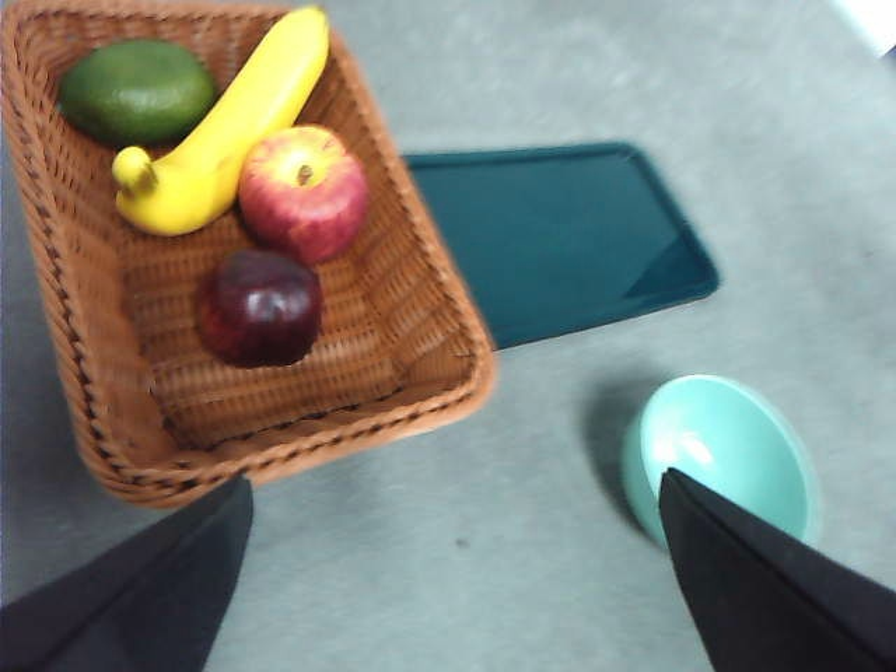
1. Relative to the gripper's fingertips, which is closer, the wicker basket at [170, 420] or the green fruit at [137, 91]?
The wicker basket.
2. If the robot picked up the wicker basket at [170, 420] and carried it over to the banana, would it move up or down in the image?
Up.
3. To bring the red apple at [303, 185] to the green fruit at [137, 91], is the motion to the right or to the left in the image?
Left.
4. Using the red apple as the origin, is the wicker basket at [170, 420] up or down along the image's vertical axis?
Down.
